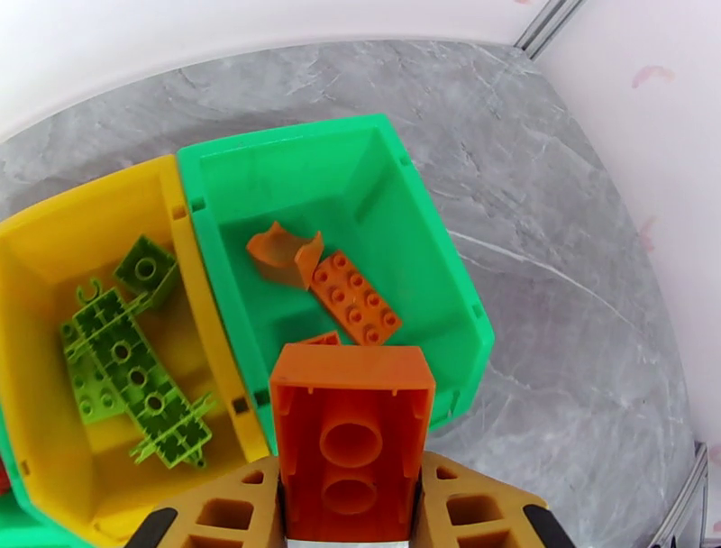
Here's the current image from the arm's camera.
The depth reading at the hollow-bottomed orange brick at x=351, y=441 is 2.9 in.
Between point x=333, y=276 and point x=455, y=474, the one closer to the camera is point x=455, y=474.
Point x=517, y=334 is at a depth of 11.1 in.
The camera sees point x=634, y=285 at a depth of 13.9 in.
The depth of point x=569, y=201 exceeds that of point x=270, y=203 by 4.4 in.
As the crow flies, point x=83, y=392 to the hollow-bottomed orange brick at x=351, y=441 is 7.4 in.
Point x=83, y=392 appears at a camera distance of 6.8 in.
